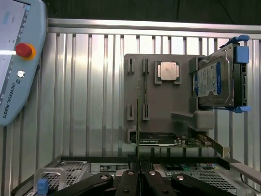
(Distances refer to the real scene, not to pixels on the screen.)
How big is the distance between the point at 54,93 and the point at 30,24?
16.3cm

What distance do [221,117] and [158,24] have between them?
285 mm

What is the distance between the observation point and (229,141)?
15.84 inches

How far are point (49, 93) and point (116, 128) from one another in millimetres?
182

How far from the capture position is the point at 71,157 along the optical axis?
0.380 meters

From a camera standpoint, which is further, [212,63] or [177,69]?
[177,69]

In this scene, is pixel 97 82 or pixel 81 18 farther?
pixel 81 18

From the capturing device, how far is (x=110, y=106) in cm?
39.5

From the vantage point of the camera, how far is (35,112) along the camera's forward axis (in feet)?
1.266

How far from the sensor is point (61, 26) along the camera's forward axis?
1.311 ft

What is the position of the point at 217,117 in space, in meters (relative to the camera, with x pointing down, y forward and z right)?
(0.045, 0.403, 0.222)

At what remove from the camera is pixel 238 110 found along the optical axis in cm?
24.1

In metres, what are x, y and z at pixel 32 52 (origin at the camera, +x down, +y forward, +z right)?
(-0.105, 0.351, -0.216)

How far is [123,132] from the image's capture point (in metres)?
0.391

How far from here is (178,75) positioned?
381mm

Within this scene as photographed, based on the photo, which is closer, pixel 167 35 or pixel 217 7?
pixel 167 35

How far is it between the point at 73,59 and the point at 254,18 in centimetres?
159.5
